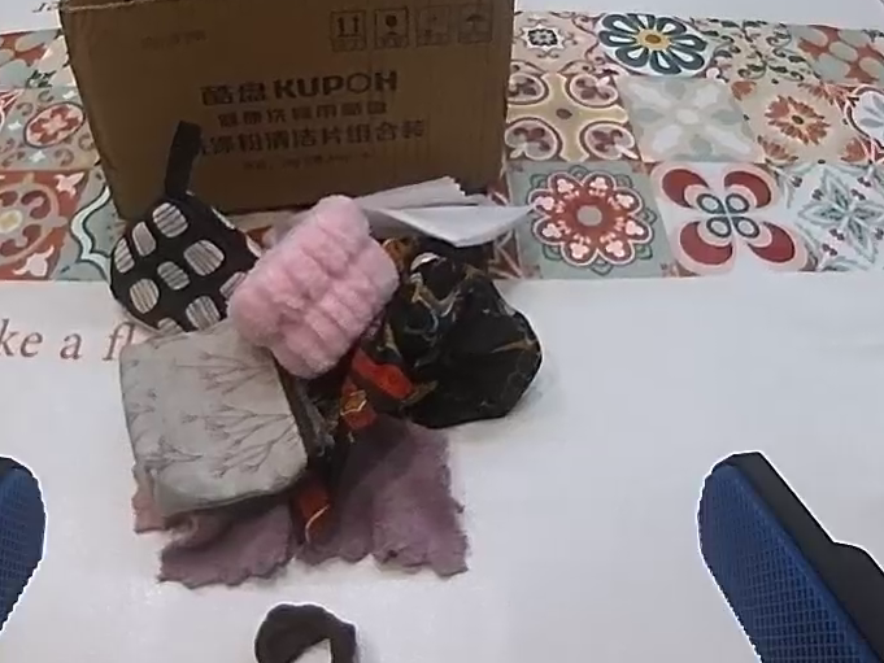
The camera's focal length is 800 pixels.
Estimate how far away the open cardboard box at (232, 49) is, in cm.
41.6
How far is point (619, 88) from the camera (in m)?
0.56
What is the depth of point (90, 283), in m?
0.45
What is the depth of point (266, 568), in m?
0.32
